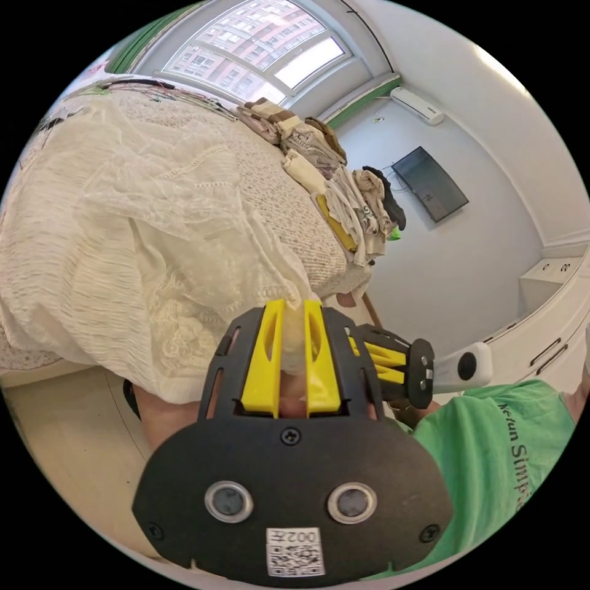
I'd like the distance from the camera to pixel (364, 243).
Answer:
0.619 m.
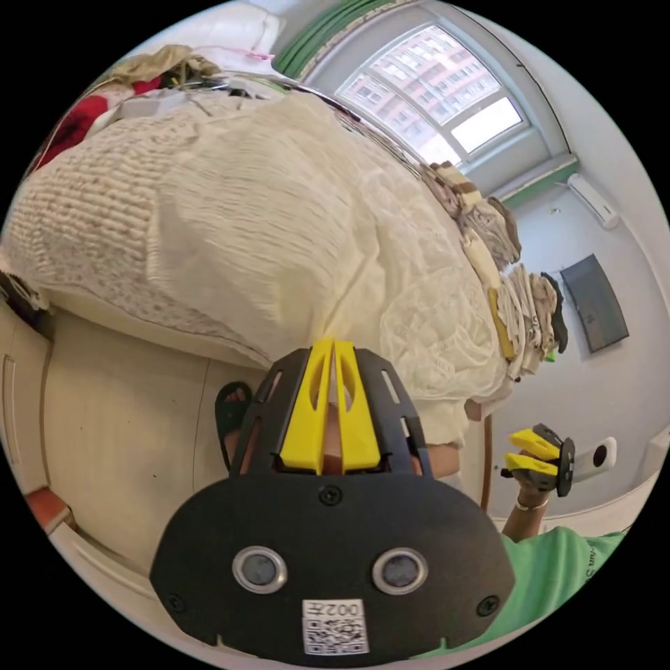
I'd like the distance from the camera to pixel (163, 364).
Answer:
0.506 m.
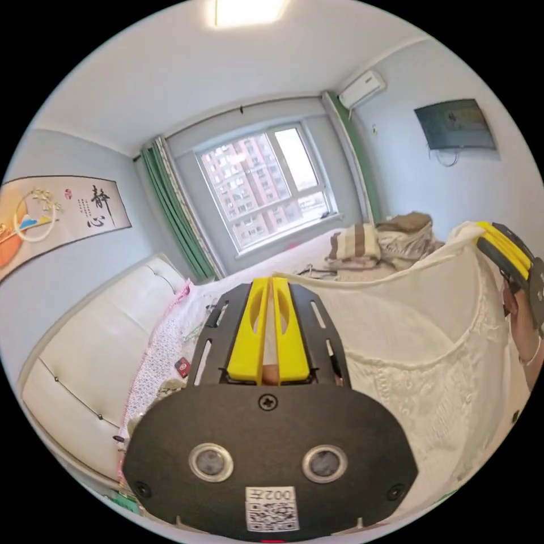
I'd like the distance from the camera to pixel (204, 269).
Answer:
2.266 m.
